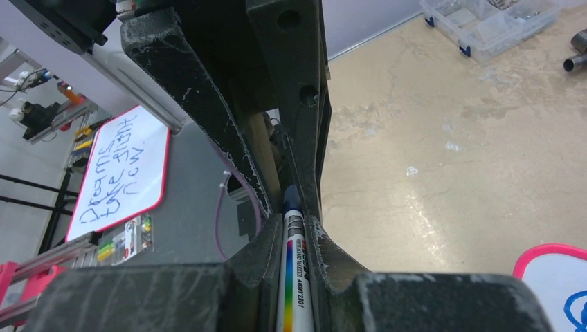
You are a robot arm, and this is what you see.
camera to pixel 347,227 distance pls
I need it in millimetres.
I'd estimate 459 mm.

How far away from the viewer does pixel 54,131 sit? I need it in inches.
52.2 in, roughly.

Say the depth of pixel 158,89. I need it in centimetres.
71.5 cm from the camera.

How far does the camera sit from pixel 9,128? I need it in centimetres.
The camera is 220.6 cm from pixel 9,128.

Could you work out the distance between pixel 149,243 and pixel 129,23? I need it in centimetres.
Estimated: 60.8 cm.

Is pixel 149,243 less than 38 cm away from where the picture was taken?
no

